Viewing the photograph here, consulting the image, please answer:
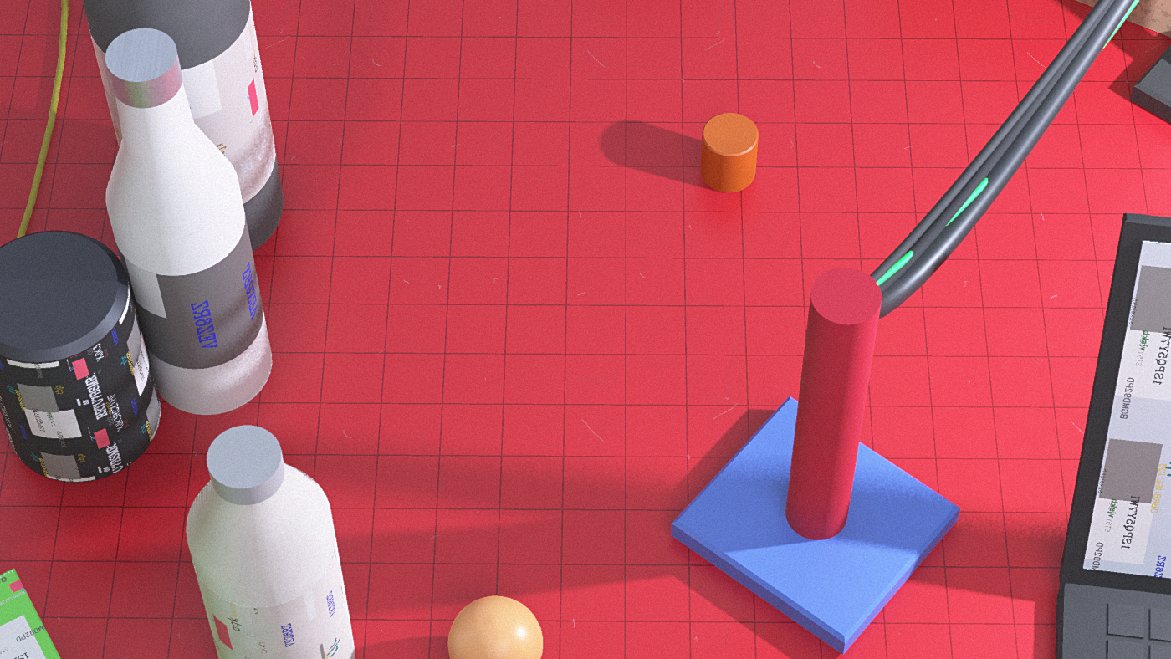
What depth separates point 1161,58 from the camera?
1330mm

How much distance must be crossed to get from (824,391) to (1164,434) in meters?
0.16

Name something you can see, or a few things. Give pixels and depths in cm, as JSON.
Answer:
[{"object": "can", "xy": [72, 359], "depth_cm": 111.5}]

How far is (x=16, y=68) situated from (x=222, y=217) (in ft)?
0.96

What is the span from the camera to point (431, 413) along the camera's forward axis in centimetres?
122.1

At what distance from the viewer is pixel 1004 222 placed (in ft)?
4.22

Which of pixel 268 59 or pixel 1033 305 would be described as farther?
pixel 268 59

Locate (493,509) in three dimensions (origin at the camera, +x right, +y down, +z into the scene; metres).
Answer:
(-0.044, 0.086, 1.189)

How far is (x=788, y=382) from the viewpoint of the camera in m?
1.23

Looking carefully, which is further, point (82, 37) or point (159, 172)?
point (82, 37)

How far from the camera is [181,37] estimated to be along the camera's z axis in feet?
3.72

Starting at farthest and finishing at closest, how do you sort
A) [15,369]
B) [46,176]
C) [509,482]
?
[46,176] > [509,482] > [15,369]

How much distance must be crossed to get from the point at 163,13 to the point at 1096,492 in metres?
0.47

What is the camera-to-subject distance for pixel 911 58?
4.432 ft

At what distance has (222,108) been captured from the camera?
1183mm

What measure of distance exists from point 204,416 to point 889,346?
1.115ft

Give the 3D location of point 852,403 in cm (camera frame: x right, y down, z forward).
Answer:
(11.5, 3.2, 107.0)

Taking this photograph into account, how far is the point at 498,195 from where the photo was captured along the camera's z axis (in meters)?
1.30
